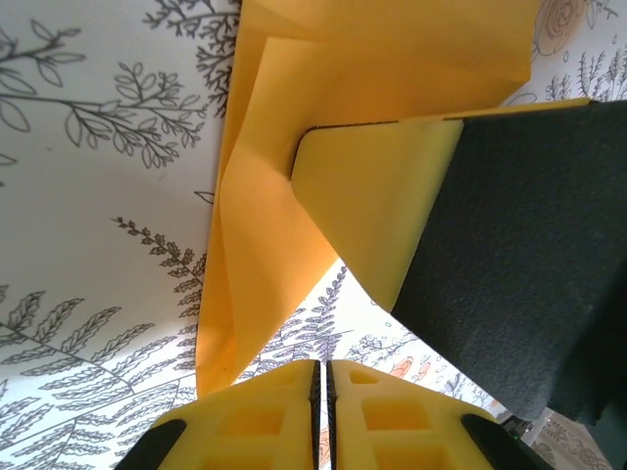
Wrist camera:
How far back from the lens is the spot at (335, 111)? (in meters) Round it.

0.09

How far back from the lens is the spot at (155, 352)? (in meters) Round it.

0.09

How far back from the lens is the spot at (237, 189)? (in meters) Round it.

0.09

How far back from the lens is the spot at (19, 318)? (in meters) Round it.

0.07

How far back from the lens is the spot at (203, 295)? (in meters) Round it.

0.09

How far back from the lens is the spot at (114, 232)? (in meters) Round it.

0.07

